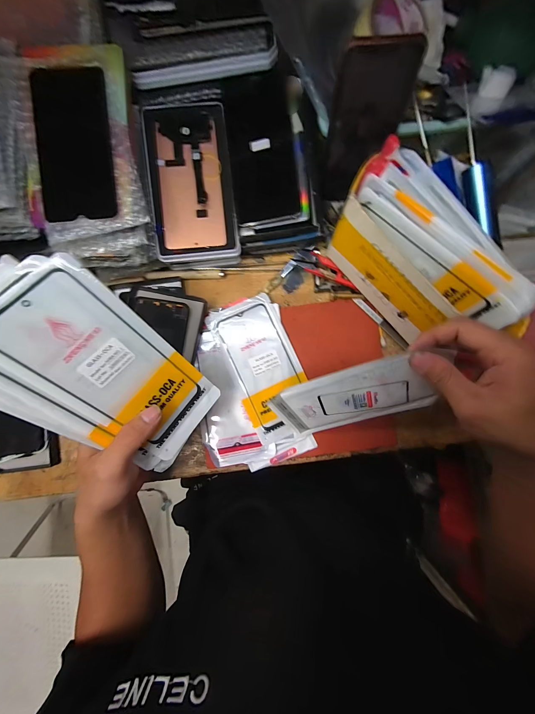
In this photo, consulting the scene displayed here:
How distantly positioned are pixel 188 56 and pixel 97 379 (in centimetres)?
36.0

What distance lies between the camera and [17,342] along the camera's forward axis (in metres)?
0.20

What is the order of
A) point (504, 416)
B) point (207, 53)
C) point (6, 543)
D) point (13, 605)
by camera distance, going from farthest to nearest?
1. point (6, 543)
2. point (13, 605)
3. point (207, 53)
4. point (504, 416)

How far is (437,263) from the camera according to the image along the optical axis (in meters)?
0.27

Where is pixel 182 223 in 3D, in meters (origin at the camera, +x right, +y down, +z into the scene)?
(-0.102, -0.159, 0.333)

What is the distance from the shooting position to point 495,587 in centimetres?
29.2

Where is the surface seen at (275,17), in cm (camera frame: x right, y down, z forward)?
(0.8, -32.6, 27.6)

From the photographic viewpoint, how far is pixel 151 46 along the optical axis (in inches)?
12.12

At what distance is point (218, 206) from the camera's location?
338 mm

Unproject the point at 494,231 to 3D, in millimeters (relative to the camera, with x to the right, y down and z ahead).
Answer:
(269, -147, 325)

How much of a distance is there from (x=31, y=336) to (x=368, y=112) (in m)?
0.38

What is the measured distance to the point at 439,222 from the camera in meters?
0.25

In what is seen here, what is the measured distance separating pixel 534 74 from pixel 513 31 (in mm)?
50

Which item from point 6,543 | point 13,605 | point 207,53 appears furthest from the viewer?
point 6,543

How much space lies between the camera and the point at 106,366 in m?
0.23

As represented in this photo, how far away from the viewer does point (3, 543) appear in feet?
3.18

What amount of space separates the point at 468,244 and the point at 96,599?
0.52 m

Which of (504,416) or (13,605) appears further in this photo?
(13,605)

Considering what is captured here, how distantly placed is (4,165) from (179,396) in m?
0.26

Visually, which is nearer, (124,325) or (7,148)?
(124,325)

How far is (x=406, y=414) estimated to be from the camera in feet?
1.16

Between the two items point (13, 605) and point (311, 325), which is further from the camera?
point (13, 605)

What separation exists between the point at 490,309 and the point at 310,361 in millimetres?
194
